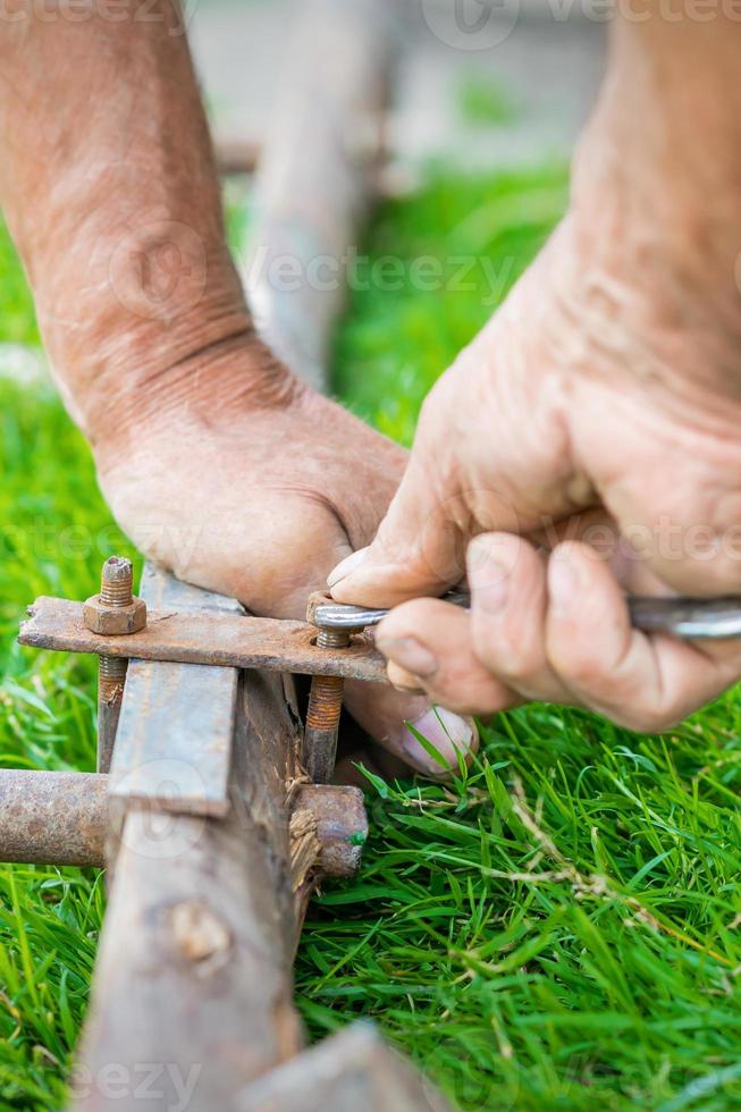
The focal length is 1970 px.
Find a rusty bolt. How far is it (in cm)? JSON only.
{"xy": [322, 708], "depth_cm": 42.8}
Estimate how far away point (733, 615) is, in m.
0.372
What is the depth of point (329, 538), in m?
0.453
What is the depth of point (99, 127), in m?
0.501
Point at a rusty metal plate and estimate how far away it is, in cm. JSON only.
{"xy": [205, 640], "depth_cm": 42.1}
